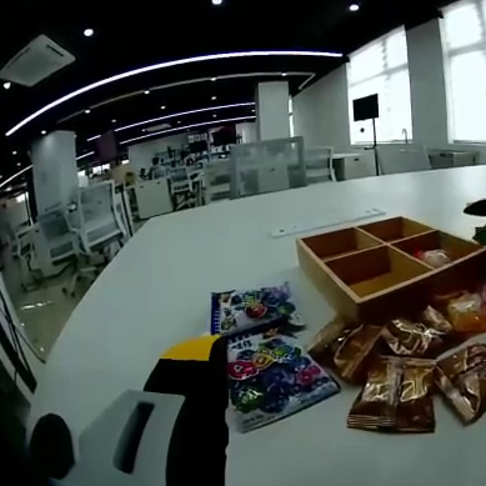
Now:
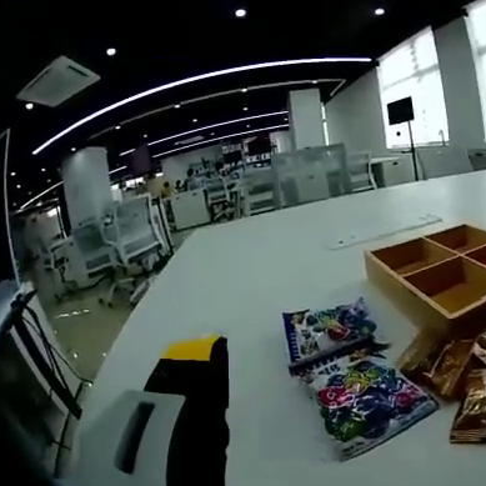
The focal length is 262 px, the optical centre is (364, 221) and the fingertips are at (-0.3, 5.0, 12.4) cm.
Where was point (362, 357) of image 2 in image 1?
[274, 336]
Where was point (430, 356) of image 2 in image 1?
[338, 339]
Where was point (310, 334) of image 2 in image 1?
[230, 311]
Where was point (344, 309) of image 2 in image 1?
[267, 291]
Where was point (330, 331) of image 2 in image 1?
[248, 310]
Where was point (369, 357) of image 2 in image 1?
[280, 336]
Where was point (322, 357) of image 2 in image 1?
[238, 333]
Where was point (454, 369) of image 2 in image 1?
[358, 353]
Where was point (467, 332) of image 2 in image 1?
[378, 319]
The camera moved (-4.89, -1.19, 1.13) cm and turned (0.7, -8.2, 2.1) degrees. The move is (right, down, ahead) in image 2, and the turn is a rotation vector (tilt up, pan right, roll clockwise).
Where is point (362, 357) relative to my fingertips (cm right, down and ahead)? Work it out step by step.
Same point in image 1: (274, 336)
Lens distortion: too large to triangulate
Estimated depth ≈ 22.7 cm
Right of the camera ≈ -0.1 cm
Down from the camera ≈ 13.1 cm
From the fingertips = (right, down, depth) - fingertips = (-0.1, 13.1, 22.7) - (-0.3, 5.0, 12.4) = (0.2, 8.1, 10.3) cm
Would closing now pinch that exact spot? no
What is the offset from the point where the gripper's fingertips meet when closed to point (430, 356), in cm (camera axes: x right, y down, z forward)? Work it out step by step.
Same point in image 1: (338, 339)
Lens distortion: too large to triangulate
Estimated depth ≈ 21.1 cm
Right of the camera ≈ 6.0 cm
Down from the camera ≈ 12.4 cm
From the fingertips = (right, down, depth) - fingertips = (6.0, 12.4, 21.1) - (-0.3, 5.0, 12.4) = (6.3, 7.4, 8.7) cm
Would closing now pinch that exact spot? no
